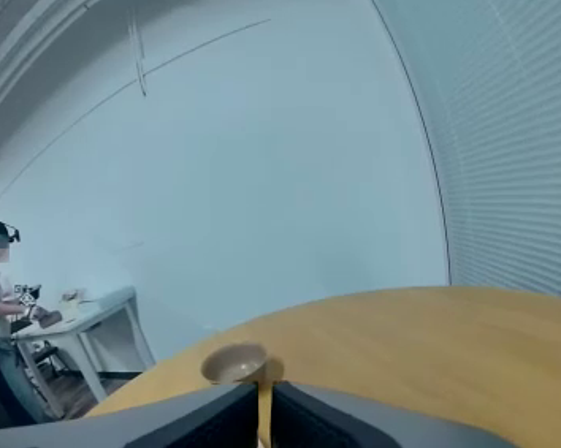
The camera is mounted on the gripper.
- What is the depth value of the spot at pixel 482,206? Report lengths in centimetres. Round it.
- I'd say 67 cm.
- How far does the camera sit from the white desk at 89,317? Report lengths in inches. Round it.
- 41 in, roughly.
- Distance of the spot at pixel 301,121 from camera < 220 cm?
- yes
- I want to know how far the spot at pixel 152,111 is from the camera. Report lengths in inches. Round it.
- 54 in from the camera.
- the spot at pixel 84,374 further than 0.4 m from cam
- yes
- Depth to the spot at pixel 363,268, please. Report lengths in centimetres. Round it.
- I'd estimate 123 cm.
